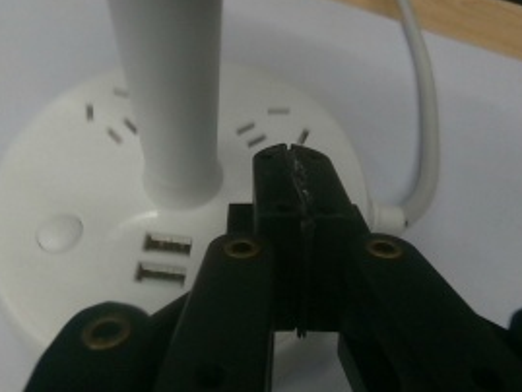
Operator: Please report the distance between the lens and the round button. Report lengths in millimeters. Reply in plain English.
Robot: The range from the camera to the round button is 118 mm.
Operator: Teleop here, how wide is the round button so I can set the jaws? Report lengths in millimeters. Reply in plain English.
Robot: The true width of the round button is 12 mm.
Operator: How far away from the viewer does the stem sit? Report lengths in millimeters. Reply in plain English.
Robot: Measured from the camera, the stem is 83 mm away.
